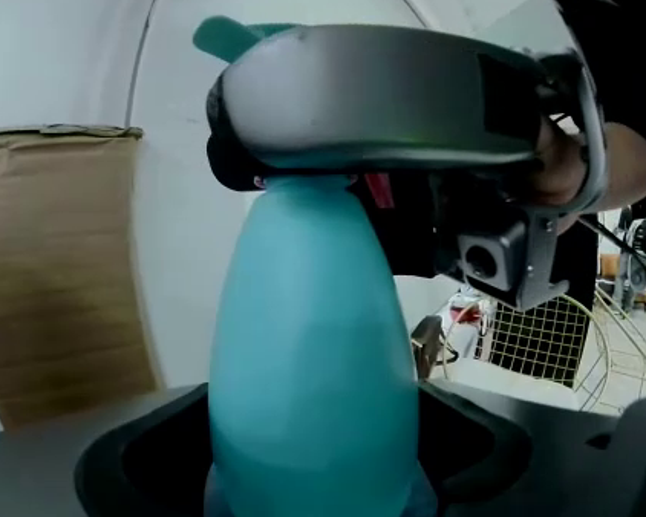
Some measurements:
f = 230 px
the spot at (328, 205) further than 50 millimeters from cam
yes
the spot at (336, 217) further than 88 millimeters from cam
no
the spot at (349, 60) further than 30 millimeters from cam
yes
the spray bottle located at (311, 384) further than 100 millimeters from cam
no
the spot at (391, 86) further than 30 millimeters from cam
yes
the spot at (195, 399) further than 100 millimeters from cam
no
